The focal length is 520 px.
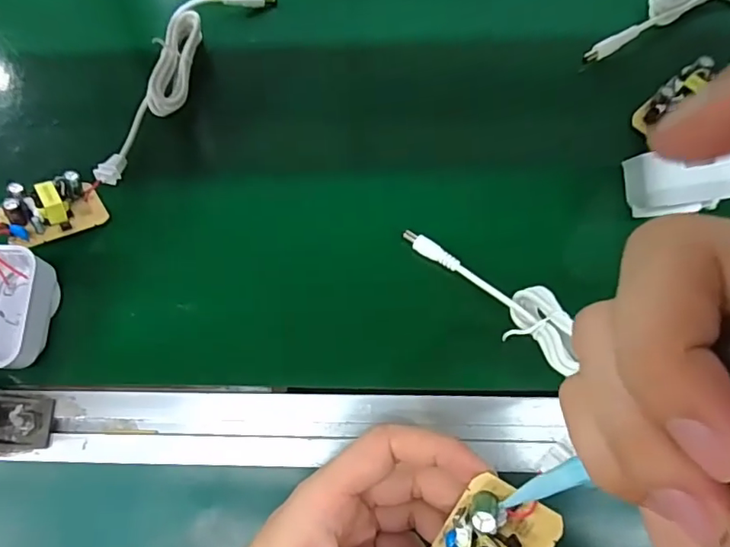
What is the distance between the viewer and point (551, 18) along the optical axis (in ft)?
1.72

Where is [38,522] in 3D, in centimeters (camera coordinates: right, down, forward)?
(-19.5, 14.8, 28.5)

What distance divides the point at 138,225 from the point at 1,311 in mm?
99

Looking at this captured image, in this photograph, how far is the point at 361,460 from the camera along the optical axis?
214 mm

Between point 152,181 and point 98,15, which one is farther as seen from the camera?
point 98,15

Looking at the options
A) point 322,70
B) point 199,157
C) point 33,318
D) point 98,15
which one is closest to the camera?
point 33,318

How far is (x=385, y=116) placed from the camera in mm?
442

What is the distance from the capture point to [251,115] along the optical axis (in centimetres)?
41.1

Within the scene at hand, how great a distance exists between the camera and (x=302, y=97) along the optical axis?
0.43m

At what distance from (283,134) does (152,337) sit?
19.1 centimetres

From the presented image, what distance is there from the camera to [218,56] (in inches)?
15.74

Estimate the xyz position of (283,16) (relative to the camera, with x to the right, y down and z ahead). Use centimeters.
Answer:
(-8.5, -25.8, 54.4)

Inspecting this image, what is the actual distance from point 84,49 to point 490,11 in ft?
1.28

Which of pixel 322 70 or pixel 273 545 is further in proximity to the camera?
pixel 322 70

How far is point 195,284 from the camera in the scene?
0.36 m

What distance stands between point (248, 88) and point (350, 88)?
83 millimetres

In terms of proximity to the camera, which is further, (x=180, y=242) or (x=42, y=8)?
(x=42, y=8)

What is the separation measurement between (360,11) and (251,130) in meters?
0.22

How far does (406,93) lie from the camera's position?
17.48 inches

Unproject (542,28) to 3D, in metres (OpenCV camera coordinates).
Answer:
(0.164, -0.228, 0.531)

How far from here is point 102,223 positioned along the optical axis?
0.33 metres

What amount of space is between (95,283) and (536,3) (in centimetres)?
46.4

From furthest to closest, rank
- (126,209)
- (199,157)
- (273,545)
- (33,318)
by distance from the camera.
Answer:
1. (199,157)
2. (126,209)
3. (33,318)
4. (273,545)
